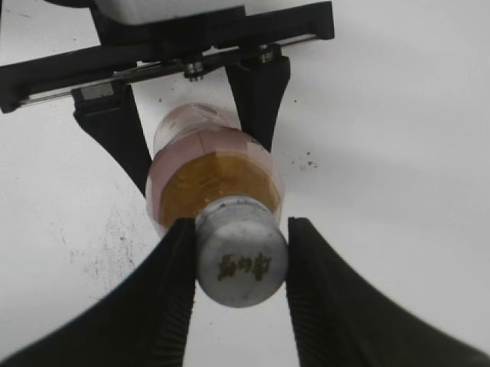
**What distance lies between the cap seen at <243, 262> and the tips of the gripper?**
0.8 cm

